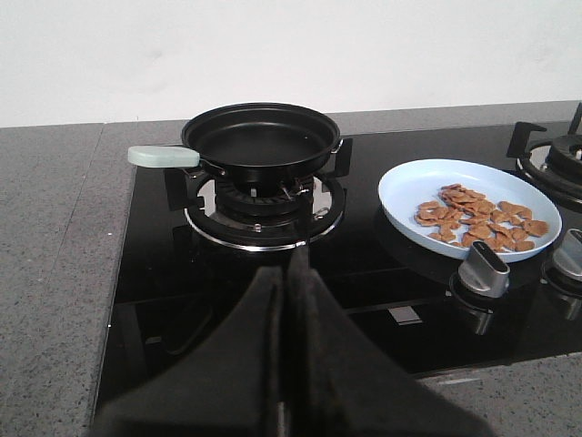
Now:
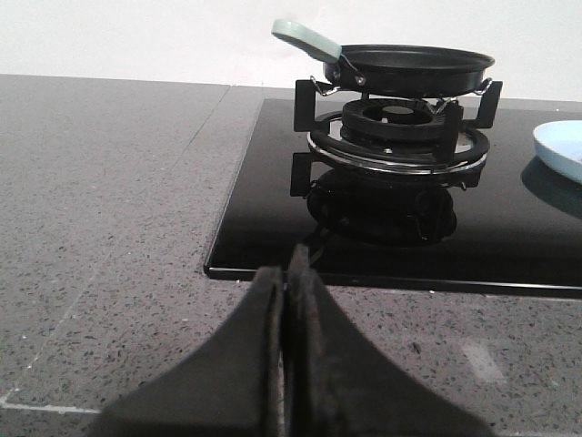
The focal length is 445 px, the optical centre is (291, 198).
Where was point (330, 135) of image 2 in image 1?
[205, 208]
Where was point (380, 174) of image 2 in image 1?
[251, 253]
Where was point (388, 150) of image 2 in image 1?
[257, 226]
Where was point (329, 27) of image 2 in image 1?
[198, 61]
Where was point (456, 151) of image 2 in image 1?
[316, 218]
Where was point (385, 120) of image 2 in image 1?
[253, 192]
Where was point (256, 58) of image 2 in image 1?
[127, 95]
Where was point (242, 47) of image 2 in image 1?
[109, 86]
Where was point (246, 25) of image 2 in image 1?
[111, 65]
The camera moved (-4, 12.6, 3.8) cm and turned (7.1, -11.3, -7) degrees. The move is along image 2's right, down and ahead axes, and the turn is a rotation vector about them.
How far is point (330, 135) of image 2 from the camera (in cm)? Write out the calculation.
Match in image 1: (205, 208)
Lens distortion: small
Corrected for the turn = (205, 208) rotated by (-7.1, 11.3, 7) degrees = (289, 258)
Shift in y = 258 − 135 = 123 px
Pixels from centre = 258 − 198 = 60 px
Depth = (focal length × move down − pixels from centre × move ahead) / shift = (445 × 12.6 − 60 × 3.8) / 123 = (5607 − 228) / 123 = 5379 / 123 = 43.7 cm
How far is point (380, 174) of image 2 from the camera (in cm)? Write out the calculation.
Match in image 1: (251, 253)
Lens distortion: small
Corrected for the turn = (251, 253) rotated by (-7.1, 11.3, 7) degrees = (329, 310)
Shift in y = 310 − 174 = 136 px
Pixels from centre = 310 − 198 = 112 px
Depth = (focal length × move down − pixels from centre × move ahead) / shift = (445 × 12.6 − 112 × 3.8) / 136 = (5607 − 425.6) / 136 = 5181.4 / 136 = 38.1 cm
